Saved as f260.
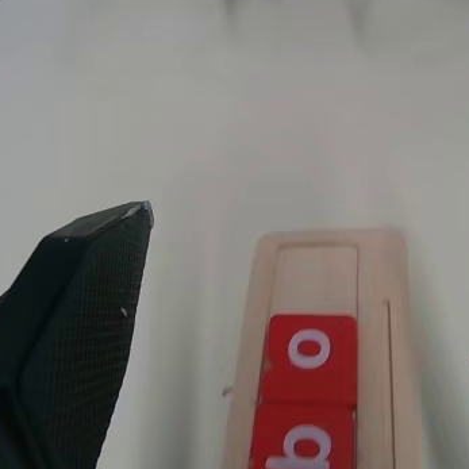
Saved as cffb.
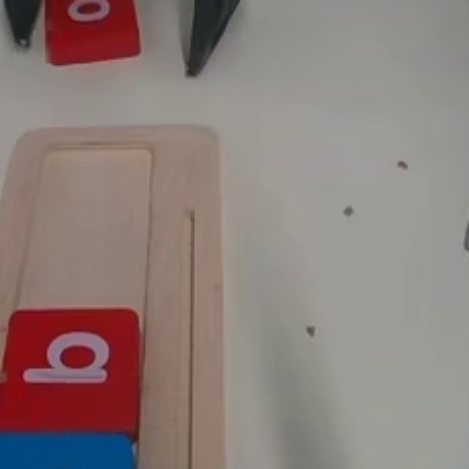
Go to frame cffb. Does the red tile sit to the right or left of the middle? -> left
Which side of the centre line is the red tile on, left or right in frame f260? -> right
